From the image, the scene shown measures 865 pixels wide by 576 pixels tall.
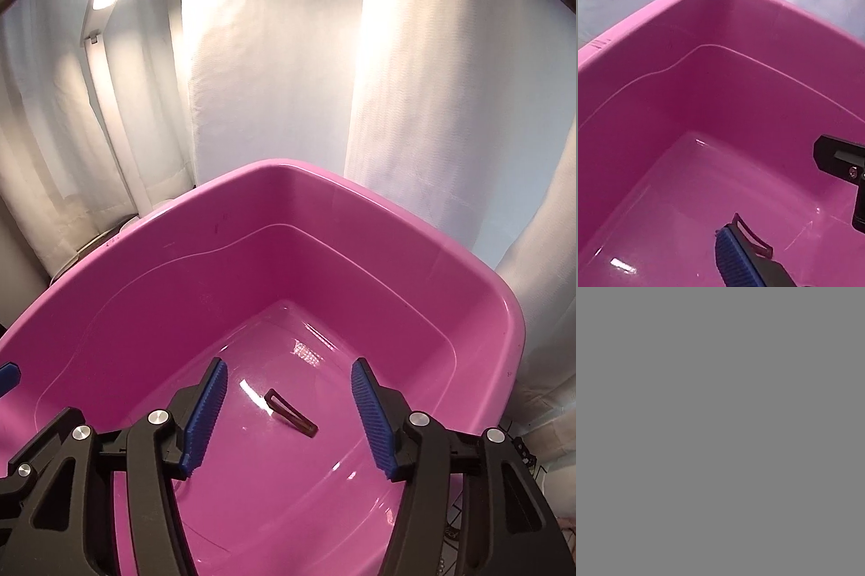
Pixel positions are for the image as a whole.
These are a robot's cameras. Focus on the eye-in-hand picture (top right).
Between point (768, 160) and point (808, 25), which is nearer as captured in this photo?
point (808, 25)

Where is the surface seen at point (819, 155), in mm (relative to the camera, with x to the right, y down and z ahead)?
(53, 6, 176)

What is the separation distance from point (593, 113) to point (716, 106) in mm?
194

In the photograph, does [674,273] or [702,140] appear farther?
[702,140]

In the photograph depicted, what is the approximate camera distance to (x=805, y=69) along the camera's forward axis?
313 mm

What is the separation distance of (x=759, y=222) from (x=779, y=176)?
2.53 inches

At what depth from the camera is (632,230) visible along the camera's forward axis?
11.92 inches

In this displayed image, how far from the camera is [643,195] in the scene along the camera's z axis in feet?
1.085

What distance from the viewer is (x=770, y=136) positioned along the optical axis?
370 mm

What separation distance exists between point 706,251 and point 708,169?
9.8cm

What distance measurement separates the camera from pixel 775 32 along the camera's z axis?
300mm

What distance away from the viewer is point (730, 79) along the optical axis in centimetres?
34.4

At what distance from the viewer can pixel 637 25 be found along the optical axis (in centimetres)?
20.0

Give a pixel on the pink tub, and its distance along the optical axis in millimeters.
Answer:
(643,14), 211 millimeters

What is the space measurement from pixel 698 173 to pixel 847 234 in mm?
174

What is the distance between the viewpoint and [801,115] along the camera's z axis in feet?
1.119

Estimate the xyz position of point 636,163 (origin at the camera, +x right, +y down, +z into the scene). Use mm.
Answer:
(-78, 18, 301)

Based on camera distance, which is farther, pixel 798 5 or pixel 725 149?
pixel 725 149
